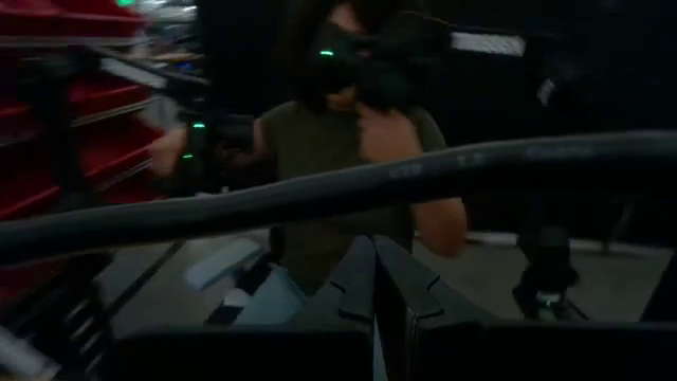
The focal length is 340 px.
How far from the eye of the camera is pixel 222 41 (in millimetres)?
1302

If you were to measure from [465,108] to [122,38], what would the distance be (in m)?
1.626

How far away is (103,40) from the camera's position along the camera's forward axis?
151.0 centimetres

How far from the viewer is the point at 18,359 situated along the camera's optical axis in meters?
0.500

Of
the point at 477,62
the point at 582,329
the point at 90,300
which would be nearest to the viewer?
the point at 582,329

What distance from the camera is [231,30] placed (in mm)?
1280

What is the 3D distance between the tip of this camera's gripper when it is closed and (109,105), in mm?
1902

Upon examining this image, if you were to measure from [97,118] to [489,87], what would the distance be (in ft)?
5.708

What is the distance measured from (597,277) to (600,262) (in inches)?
6.04

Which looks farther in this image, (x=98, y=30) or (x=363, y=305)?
(x=98, y=30)

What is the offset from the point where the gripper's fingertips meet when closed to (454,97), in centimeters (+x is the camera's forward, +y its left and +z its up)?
(136.1, -47.9, 43.1)

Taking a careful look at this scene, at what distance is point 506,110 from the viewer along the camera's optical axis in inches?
56.57

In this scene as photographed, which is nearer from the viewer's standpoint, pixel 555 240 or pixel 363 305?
pixel 363 305

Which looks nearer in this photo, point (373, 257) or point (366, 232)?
point (373, 257)

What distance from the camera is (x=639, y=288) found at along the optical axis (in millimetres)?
1907

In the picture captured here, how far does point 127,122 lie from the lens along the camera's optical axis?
6.149 feet

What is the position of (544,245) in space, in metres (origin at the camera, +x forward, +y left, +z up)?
(0.588, -0.352, -0.089)

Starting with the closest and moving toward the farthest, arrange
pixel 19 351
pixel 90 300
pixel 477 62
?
pixel 19 351 < pixel 90 300 < pixel 477 62

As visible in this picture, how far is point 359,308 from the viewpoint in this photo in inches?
2.48

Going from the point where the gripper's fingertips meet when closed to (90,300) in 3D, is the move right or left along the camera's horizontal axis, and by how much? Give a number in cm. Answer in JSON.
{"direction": "left", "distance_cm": 47.6}

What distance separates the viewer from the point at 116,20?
5.056 feet

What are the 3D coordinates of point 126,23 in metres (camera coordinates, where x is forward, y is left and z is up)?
(1.597, 1.010, 0.800)

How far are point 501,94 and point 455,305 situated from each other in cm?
156.6

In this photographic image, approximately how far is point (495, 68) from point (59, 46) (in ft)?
5.718

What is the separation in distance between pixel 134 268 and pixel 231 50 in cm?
158.9

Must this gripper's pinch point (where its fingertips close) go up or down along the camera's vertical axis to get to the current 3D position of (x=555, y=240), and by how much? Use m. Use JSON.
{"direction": "down", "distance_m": 0.063}

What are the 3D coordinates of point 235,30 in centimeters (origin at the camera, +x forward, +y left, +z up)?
(127.8, 39.6, 61.3)
